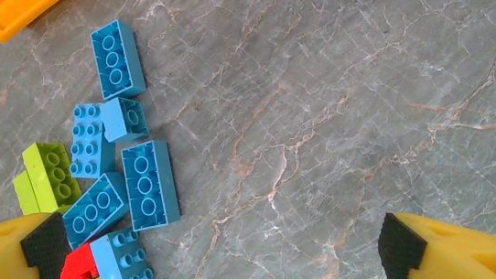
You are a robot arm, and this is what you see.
Operator: The blue brick at column 146, row 161 — how wide is it in reality?
A: 0.04 m
B: 0.06 m
Robot: A
Operator: Work out how long the blue brick at column 146, row 161 is.
A: 0.12 m
B: 0.06 m
Robot: B
Operator: Report the depth value at the lime green brick at column 57, row 189.
A: 0.30 m
B: 0.15 m
C: 1.25 m
D: 0.62 m
Robot: A
